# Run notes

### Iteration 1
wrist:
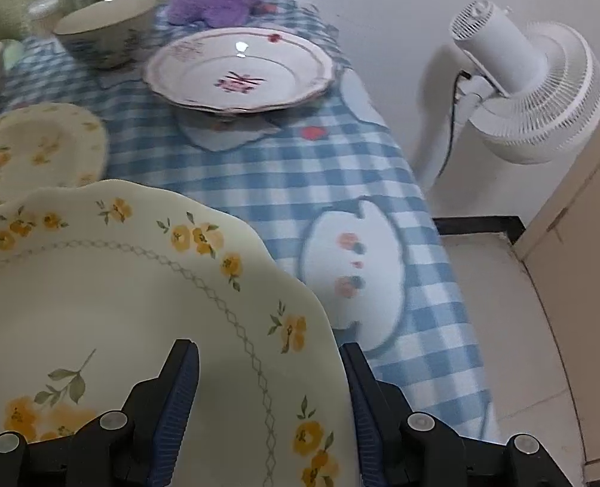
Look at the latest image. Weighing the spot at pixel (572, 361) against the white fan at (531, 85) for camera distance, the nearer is the white fan at (531, 85).

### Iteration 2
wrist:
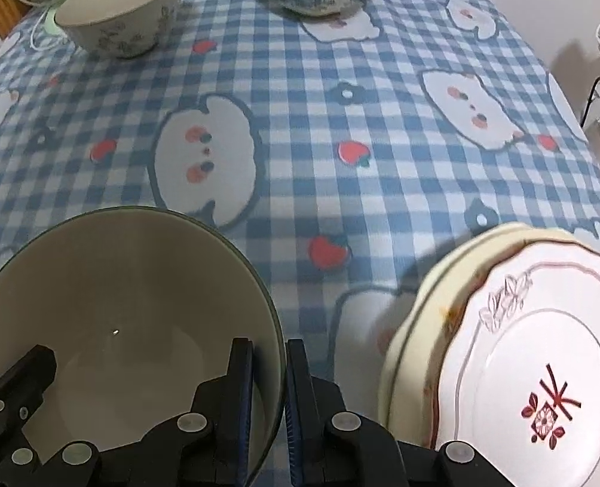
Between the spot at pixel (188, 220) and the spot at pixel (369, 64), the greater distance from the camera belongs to the spot at pixel (369, 64).
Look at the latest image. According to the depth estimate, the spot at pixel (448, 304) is six inches from the camera.

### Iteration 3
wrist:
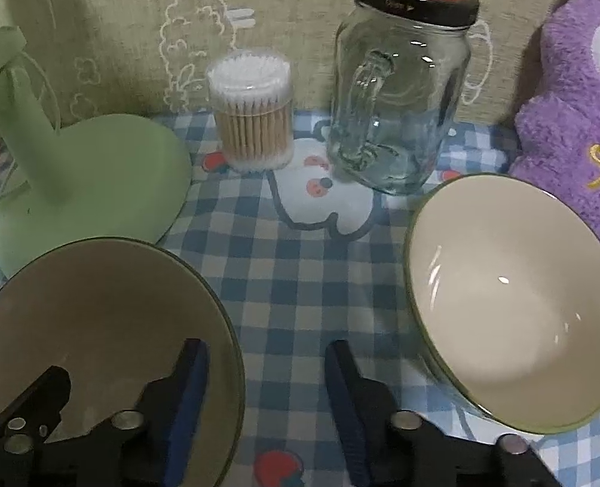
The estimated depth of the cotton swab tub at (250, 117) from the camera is nine inches.
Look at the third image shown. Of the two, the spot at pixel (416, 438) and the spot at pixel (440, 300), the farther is the spot at pixel (440, 300).
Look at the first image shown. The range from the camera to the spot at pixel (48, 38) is sixteen inches.
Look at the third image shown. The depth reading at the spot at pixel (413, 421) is three inches.
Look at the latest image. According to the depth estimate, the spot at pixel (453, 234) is seven inches from the camera.
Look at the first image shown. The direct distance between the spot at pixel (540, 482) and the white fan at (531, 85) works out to twenty-four inches.
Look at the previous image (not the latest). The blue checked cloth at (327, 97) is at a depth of eleven inches.
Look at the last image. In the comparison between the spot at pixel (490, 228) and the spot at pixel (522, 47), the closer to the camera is the spot at pixel (490, 228).
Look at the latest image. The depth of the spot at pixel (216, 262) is nine inches.
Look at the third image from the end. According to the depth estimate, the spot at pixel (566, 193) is thirty-six inches from the camera.
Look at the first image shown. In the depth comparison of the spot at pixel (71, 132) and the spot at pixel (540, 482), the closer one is the spot at pixel (540, 482).
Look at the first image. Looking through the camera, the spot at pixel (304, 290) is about five inches away.
